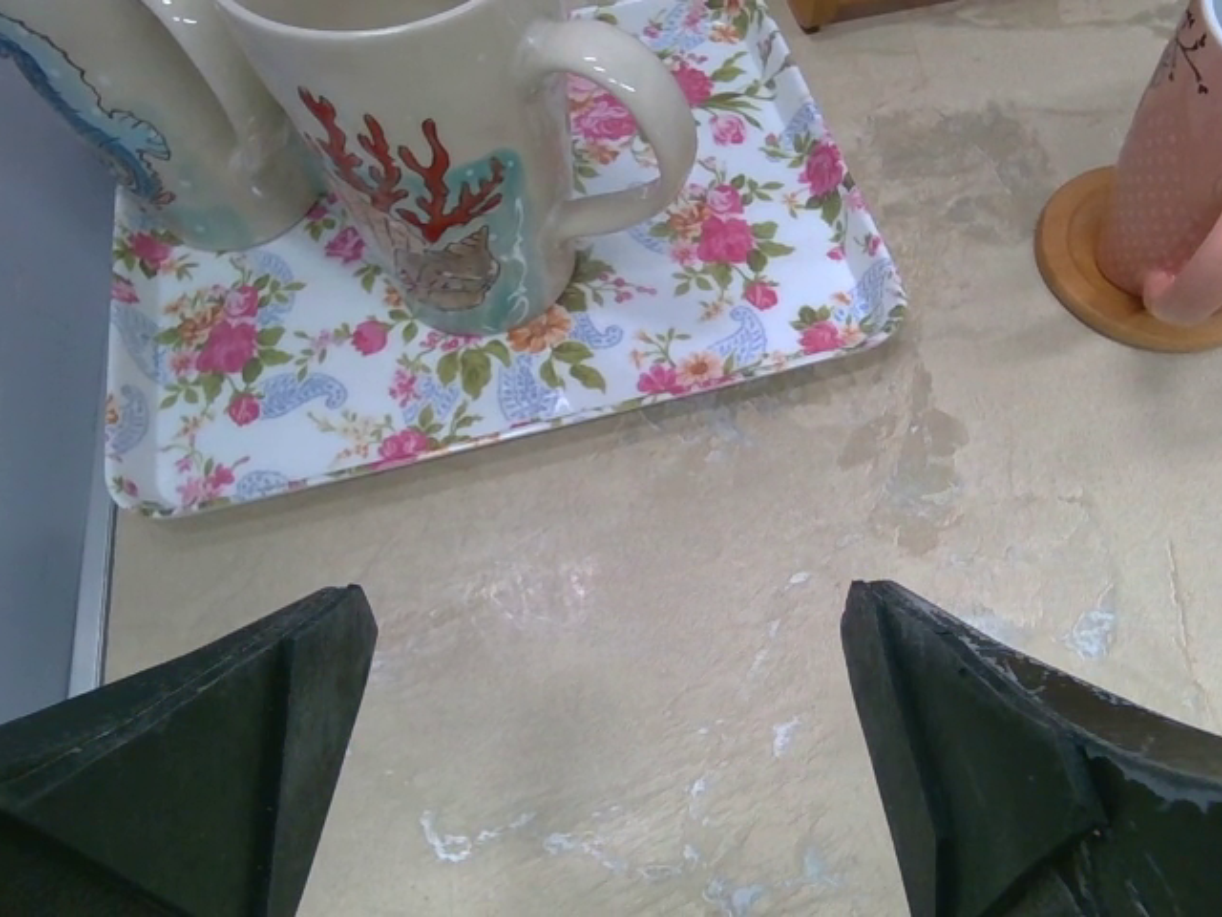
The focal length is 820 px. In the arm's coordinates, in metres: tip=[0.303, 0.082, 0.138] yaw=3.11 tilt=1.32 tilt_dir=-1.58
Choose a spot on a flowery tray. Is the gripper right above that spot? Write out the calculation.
Flowery tray: at (283, 383)
Where the gripper would land: (647, 730)
Gap right in the picture ≈ -0.140 m
Gap up in the picture ≈ 0.128 m
Picture right, in the arm's axes = (cos(yaw), sin(yaw)) = (cos(3.11), sin(3.11)) = (-1.000, 0.032)
Picture up, in the arm's axes = (-sin(yaw), cos(yaw)) = (-0.032, -1.000)
Move = gap right × picture right + gap up × picture up = -0.140 × (-1.000, 0.032) + 0.128 × (-0.032, -1.000) = (0.136, -0.132) m
Target = tip + move = (0.303, 0.082) + (0.136, -0.132) = (0.439, -0.050) m
Length of the move = √(0.136² + (-0.132)²) = 0.190 m
Lined up (within 0.02 m)? 0.190 ≥ 0.02, so no
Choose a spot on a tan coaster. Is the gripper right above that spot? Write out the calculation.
Tan coaster: at (1108, 310)
Where the gripper would land: (647, 730)
Gap right in the picture ≈ 0.175 m
Gap up in the picture ≈ 0.152 m
Picture right, in the arm's axes = (cos(yaw), sin(yaw)) = (cos(3.11), sin(3.11)) = (-1.000, 0.032)
Picture up, in the arm's axes = (-sin(yaw), cos(yaw)) = (-0.032, -1.000)
Move = gap right × picture right + gap up × picture up = 0.175 × (-1.000, 0.032) + 0.152 × (-0.032, -1.000) = (-0.180, -0.146) m
Target = tip + move = (0.303, 0.082) + (-0.180, -0.146) = (0.123, -0.064) m
Length of the move = √((-0.180)² + (-0.146)²) = 0.232 m
Lined up (within 0.02 m)? 0.232 ≥ 0.02, so no
